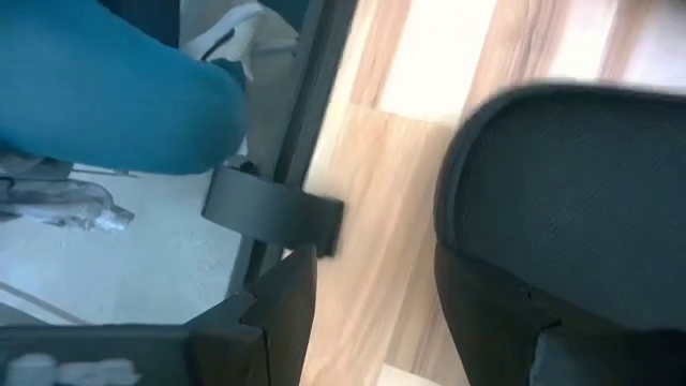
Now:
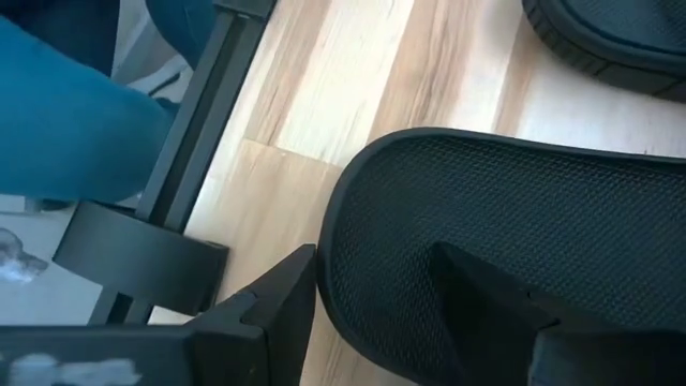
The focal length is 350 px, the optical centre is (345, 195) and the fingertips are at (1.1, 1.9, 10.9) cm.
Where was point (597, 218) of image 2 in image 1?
out of view
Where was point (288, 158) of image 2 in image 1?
[392, 119]
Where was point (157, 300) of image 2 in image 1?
[284, 245]
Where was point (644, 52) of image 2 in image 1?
out of view
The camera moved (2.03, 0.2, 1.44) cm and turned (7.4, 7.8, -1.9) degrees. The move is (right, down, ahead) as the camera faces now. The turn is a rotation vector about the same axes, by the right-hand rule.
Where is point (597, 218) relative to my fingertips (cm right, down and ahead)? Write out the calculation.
In image 1: out of view, so can't triangulate
Depth ≈ 10.7 cm
Right of the camera = (x − centre x) × depth / focal length = (597 − 345) × 10.7 / 350 = 7.7 cm
Down from the camera = (y − centre y) × depth / focal length = (218 − 195) × 10.7 / 350 = 0.7 cm
Offset = (right, down, depth) − fingertips = (7.7, 0.7, 10.7) − (1.1, 1.9, 10.9) = (6.6, -1.2, -0.2) cm
Between the fingers? no
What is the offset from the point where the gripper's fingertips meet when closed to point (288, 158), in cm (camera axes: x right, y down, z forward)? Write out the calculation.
In image 1: (392, 119)
Lens distortion: small
Corrected for the turn = (392, 119) rotated by (-7.4, -7.8, 1.9) degrees = (345, 167)
Shift in x = 345 − 288 = 57 px
Pixels from centre = 345 − 345 = 0 px
Depth = (focal length × move right − pixels from centre × move ahead) / shift = (350 × 2.03 − 0 × 1.44) / 57 = (710.5 − 0) / 57 = 710.5 / 57 = 12.5 cm
Right of the camera = (x − centre x) × depth / focal length = (288 − 345) × 12.5 / 350 = -2.0 cm
Down from the camera = (y − centre y) × depth / focal length = (158 − 195) × 12.5 / 350 = -1.3 cm
Offset = (right, down, depth) − fingertips = (-2.0, -1.3, 12.5) − (1.1, 1.9, 10.9) = (-3.1, -3.2, 1.6) cm
Between the fingers? no
